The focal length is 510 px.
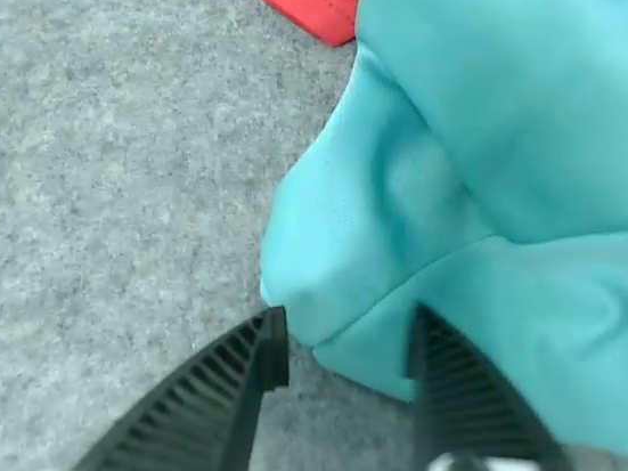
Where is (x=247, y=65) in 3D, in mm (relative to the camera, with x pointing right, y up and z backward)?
(-24, 61, -185)

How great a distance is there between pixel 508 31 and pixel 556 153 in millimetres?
27

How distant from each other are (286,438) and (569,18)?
0.125 m

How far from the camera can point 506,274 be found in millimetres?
134

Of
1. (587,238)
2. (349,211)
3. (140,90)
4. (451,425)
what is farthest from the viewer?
(140,90)

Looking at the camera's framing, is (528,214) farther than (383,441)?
No

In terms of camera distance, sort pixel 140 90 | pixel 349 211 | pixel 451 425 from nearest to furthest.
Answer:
pixel 451 425
pixel 349 211
pixel 140 90

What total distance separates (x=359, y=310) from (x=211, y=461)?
2.73 inches

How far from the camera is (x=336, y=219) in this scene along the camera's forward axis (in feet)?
0.468

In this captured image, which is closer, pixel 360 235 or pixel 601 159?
pixel 601 159

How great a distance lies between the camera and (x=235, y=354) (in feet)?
0.363

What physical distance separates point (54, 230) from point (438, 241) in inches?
4.78

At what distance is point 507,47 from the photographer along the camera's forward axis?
106 mm

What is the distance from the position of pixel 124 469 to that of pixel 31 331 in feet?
0.318

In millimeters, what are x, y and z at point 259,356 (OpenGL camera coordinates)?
(-12, -27, -115)

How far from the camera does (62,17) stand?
19.2 centimetres

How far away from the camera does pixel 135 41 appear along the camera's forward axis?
0.189 metres

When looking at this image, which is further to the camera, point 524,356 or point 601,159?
point 524,356

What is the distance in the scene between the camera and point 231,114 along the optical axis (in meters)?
0.178

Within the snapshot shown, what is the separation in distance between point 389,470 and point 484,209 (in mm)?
78

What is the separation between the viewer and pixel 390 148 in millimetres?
151

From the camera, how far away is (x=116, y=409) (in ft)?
0.493

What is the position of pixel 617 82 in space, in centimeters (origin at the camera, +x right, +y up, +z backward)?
(5.5, 2.7, -9.2)
